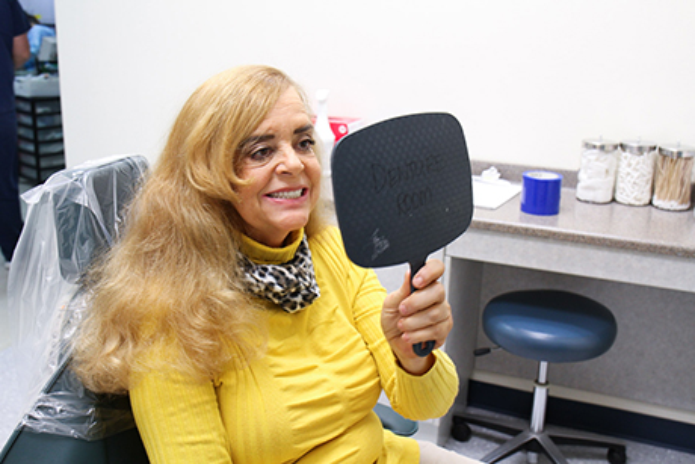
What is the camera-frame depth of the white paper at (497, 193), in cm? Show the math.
Edges: (472, 183), (521, 189)
Real size across the view: about 15.9 cm
Size in pixels = sqrt((521 - 472)^2 + (189 - 183)^2) = 49 px
Focal length: about 670 px
Distance from the camera = focal length * real size / size in pixels = 670 * 15.9 / 49 = 217.4 cm
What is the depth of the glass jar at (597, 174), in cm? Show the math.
Edges: (601, 138), (593, 203)
Real size across the view: about 20.0 cm
Size in pixels = sqrt((601 - 593)^2 + (203 - 138)^2) = 65 px
Distance from the camera = focal length * real size / size in pixels = 670 * 20.0 / 65 = 206.2 cm
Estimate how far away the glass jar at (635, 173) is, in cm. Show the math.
Edges: (639, 140), (632, 205)
Real size across the view: about 20.0 cm
Size in pixels = sqrt((639 - 632)^2 + (205 - 140)^2) = 65 px
Distance from the camera = focal length * real size / size in pixels = 670 * 20.0 / 65 = 206.2 cm
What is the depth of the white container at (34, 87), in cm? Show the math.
Edges: (13, 86), (59, 85)
Real size across the view: about 29.5 cm
Size in pixels = sqrt((59 - 13)^2 + (86 - 85)^2) = 46 px
Distance from the camera = focal length * real size / size in pixels = 670 * 29.5 / 46 = 429.7 cm
